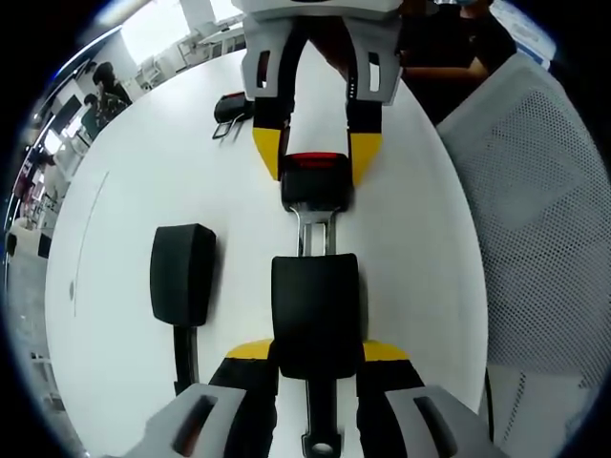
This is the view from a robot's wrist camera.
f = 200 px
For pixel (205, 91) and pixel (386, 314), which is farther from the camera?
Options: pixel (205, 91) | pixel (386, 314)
pixel (205, 91)
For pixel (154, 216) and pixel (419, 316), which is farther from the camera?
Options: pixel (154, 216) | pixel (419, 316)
pixel (154, 216)
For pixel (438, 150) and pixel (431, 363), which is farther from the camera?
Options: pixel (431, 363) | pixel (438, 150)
pixel (438, 150)
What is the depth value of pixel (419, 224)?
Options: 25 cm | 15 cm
15 cm
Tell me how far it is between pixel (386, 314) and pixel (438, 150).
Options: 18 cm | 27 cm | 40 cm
18 cm
